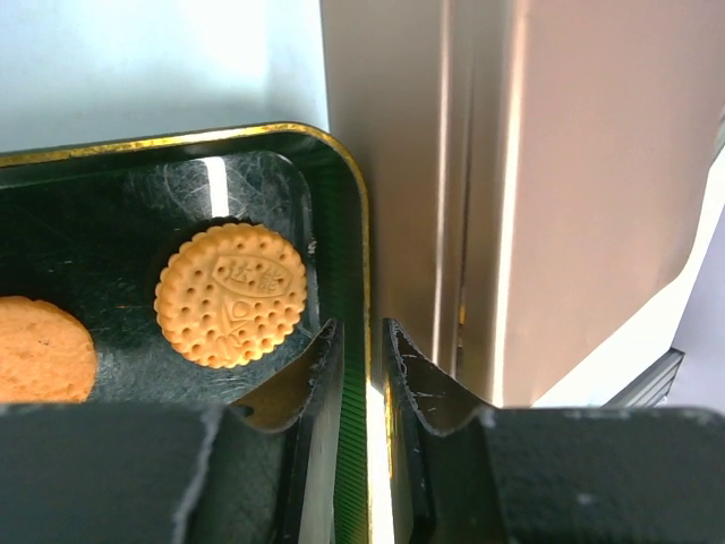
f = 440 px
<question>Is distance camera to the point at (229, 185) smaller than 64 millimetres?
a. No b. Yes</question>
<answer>a. No</answer>
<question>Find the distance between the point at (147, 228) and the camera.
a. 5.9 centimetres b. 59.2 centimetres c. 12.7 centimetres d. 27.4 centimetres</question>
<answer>c. 12.7 centimetres</answer>
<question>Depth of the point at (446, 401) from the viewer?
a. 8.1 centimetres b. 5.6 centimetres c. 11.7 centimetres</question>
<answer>a. 8.1 centimetres</answer>
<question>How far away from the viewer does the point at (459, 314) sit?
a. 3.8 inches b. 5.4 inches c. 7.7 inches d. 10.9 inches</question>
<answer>b. 5.4 inches</answer>
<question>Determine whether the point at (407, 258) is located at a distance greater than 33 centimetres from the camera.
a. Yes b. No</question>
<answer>b. No</answer>
